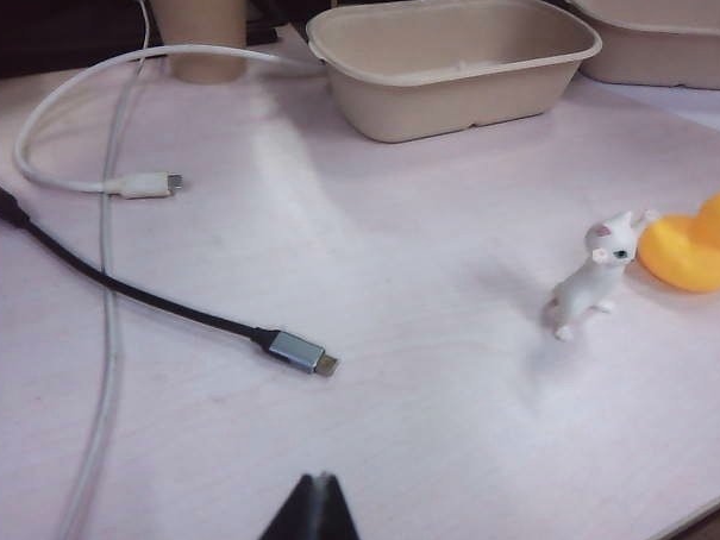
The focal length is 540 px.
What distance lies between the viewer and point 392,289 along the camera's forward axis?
252 millimetres

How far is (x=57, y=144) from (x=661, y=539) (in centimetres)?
35.7

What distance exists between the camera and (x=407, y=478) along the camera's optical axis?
0.616 feet

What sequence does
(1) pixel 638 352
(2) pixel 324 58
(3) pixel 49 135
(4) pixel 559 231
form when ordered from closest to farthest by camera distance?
1. (1) pixel 638 352
2. (4) pixel 559 231
3. (2) pixel 324 58
4. (3) pixel 49 135

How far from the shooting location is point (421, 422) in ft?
0.67

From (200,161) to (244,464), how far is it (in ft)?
0.63

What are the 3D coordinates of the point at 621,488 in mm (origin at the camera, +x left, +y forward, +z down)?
(-92, 187, 77)

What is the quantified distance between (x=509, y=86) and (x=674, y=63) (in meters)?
0.15

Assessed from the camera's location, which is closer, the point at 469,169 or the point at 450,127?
the point at 469,169

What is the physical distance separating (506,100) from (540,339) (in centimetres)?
17.6

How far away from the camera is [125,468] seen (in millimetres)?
189

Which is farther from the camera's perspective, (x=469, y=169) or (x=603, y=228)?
(x=469, y=169)

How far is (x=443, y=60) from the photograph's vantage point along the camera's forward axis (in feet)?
1.33

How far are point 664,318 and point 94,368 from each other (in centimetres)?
24.6

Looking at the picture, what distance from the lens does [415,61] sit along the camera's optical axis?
0.40 meters

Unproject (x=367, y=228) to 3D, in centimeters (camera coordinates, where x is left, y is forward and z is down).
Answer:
(-0.4, 28.3, -2.2)

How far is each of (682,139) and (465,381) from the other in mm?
257

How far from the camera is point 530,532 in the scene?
17.6 cm

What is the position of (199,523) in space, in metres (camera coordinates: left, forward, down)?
(0.052, 0.176, 0.082)

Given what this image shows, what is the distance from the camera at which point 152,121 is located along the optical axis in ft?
1.15

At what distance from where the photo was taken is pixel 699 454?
0.20 meters

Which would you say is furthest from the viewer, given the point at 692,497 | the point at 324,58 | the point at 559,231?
the point at 324,58

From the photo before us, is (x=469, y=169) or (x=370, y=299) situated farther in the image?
(x=469, y=169)
